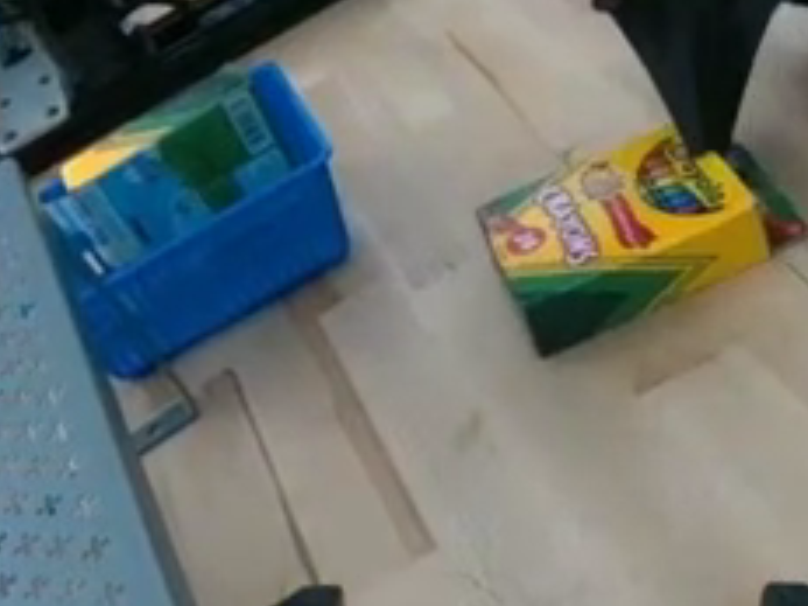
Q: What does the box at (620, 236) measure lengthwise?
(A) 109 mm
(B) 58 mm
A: (A)
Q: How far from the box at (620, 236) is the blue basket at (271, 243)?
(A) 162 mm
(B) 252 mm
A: (A)
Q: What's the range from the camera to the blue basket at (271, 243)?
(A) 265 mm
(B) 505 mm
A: (B)
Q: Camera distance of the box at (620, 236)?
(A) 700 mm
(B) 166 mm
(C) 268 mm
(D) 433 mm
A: (D)
